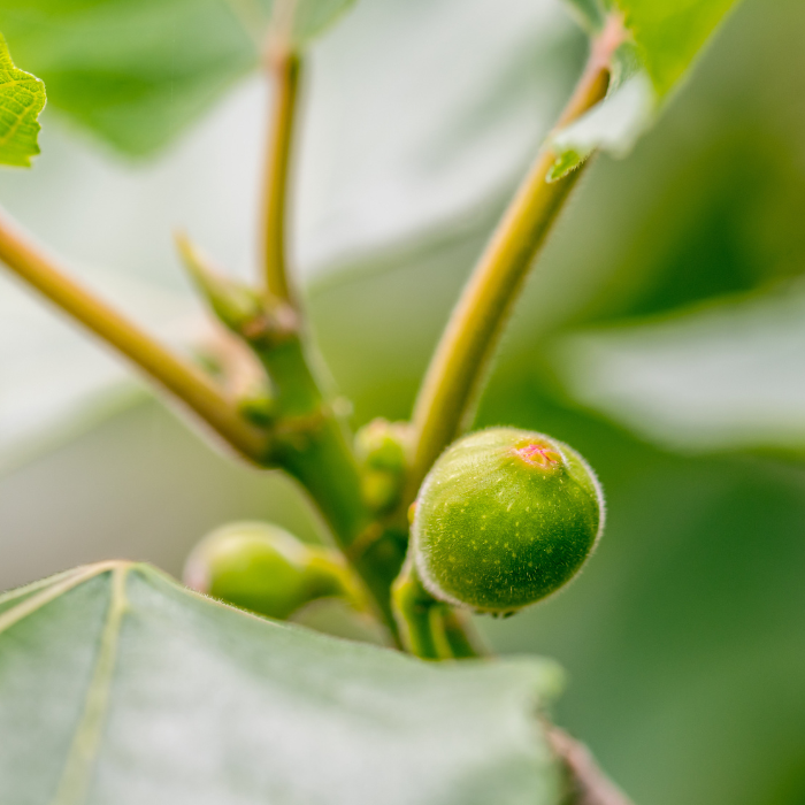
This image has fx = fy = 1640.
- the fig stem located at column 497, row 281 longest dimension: 6.3 cm
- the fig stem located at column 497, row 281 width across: 0.6 cm
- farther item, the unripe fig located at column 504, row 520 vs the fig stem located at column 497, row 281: the fig stem
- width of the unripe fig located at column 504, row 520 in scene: 2.1 cm
